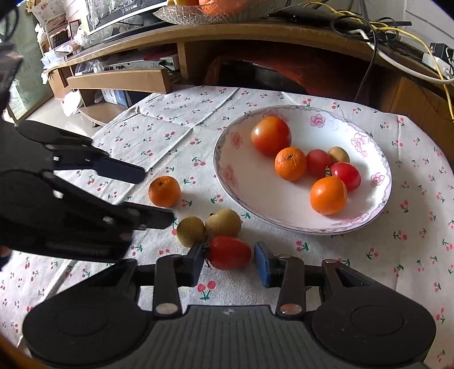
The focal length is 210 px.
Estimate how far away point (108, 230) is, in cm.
9.8
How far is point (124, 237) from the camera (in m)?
0.106
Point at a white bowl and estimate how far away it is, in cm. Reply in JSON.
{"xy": [246, 174], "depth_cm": 21.3}
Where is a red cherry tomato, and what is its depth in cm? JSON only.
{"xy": [229, 253], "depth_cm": 13.3}
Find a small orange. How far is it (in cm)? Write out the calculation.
Location: (290, 163)
Opposite edges: (290, 147), (290, 181)
Apparent size = 181 − 147 = 34 px
Real size ≈ 3.3 cm
Depth = focal length × real size ÷ apparent size = 210 × 3.3 ÷ 34 = 20.4 cm
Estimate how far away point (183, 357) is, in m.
0.038
